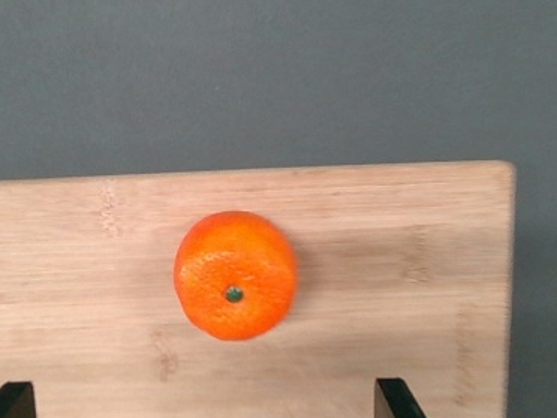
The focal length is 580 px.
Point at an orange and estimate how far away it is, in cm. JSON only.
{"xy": [234, 267], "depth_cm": 29.9}
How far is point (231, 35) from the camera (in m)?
0.341
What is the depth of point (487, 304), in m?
0.354
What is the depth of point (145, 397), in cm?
36.8
